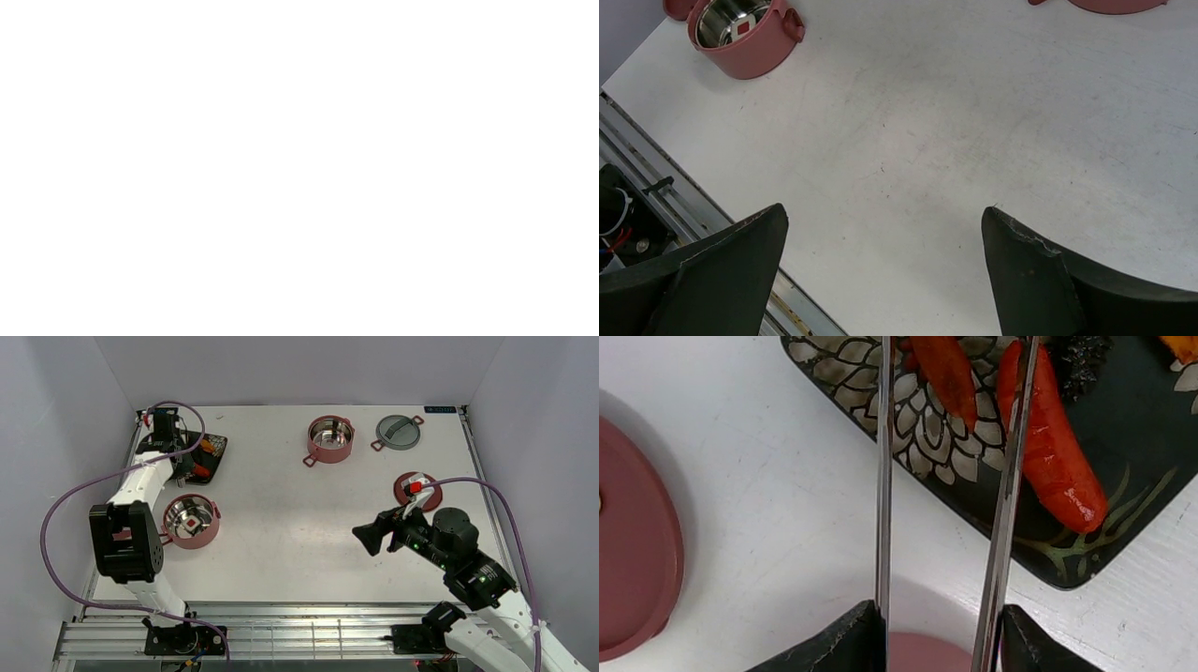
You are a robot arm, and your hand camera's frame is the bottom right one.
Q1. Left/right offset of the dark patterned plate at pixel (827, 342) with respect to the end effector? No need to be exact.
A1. 6 centimetres to the left

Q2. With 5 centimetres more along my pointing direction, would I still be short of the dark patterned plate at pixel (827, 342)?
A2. Yep

